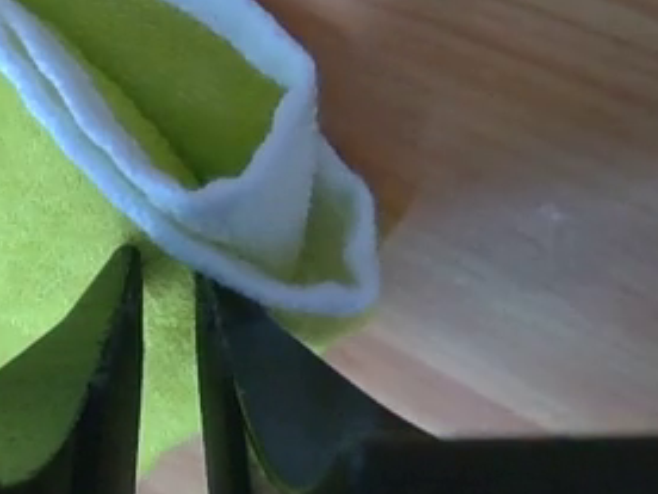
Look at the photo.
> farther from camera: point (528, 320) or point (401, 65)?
point (528, 320)
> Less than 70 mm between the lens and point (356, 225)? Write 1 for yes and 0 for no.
0
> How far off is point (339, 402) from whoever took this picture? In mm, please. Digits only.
88
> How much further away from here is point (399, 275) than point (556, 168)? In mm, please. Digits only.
25
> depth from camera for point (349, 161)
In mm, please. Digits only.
122
